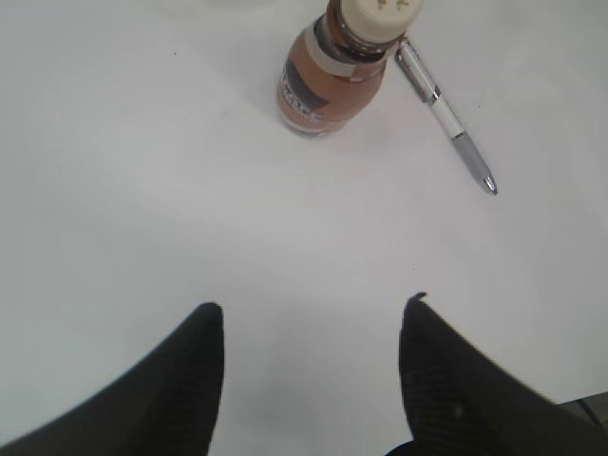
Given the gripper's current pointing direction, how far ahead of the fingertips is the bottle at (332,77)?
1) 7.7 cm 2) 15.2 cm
2)
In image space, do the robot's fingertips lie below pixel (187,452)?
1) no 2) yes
1)
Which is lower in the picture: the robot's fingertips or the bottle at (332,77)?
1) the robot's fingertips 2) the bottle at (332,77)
1)
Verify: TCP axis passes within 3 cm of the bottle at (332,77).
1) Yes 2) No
2)
